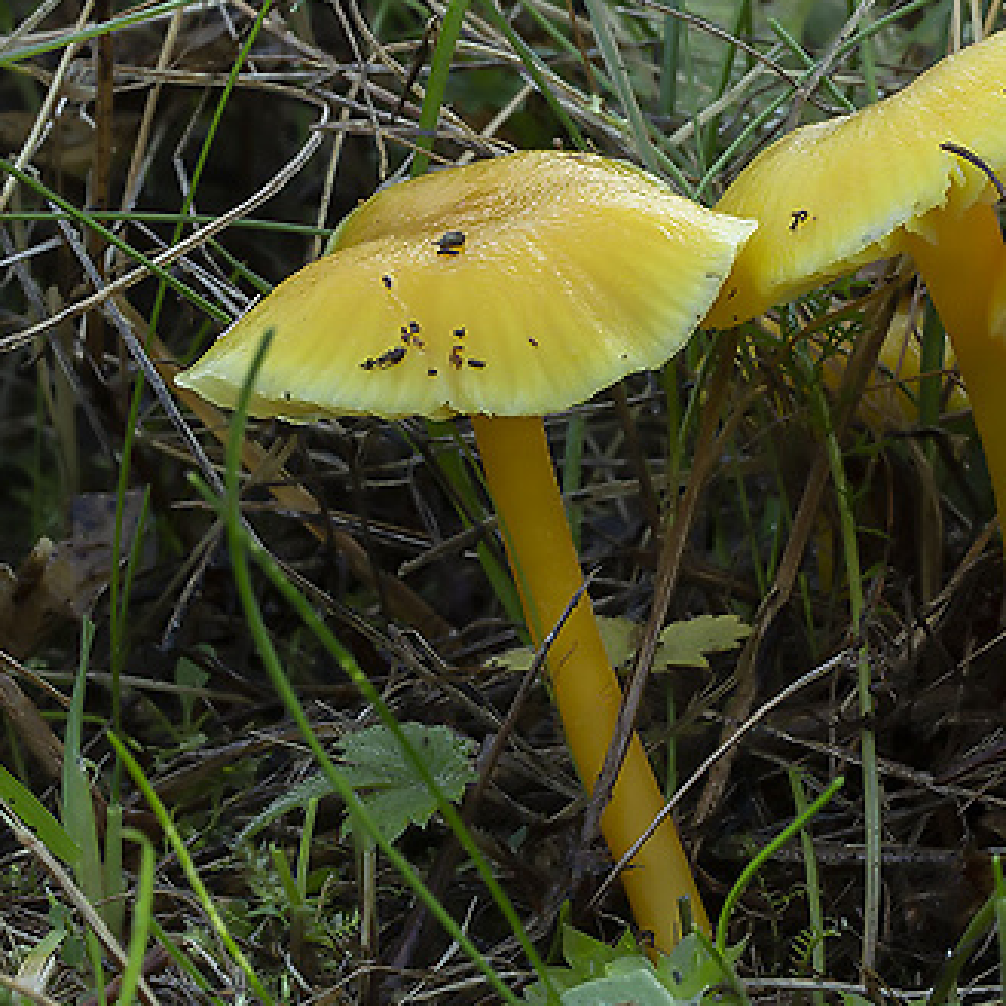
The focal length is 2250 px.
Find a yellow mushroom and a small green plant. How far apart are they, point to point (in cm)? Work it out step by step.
Yellow mushroom: at (506, 362), depth ≈ 16.9 cm
Small green plant: at (389, 775), depth ≈ 18.8 cm
Difference in the image plane ≈ 3.6 cm
Depth difference = 18.8 - 16.9 = 1.9 cm
Straight-line distance = sqrt(difference in the image plane^2 + depth difference^2) = sqrt(3.6^2 + 1.9^2) = 4.1 cm
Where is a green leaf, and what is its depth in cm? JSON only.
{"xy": [671, 646], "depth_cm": 20.2}
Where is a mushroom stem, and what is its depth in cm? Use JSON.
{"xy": [582, 674], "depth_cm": 19.1}
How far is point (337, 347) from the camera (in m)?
0.171
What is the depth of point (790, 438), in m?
0.221
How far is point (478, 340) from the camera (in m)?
0.170
